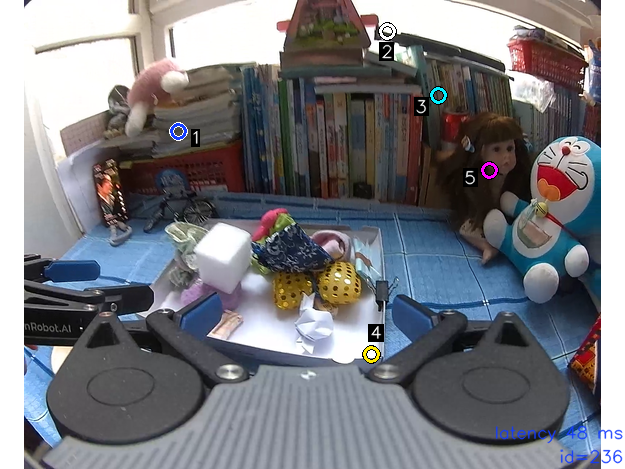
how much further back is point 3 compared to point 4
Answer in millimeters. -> 185 millimetres.
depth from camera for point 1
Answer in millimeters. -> 489 millimetres.
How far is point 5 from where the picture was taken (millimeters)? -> 375 millimetres.
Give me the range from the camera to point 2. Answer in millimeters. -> 436 millimetres.
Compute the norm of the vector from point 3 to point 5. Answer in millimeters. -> 186 millimetres.
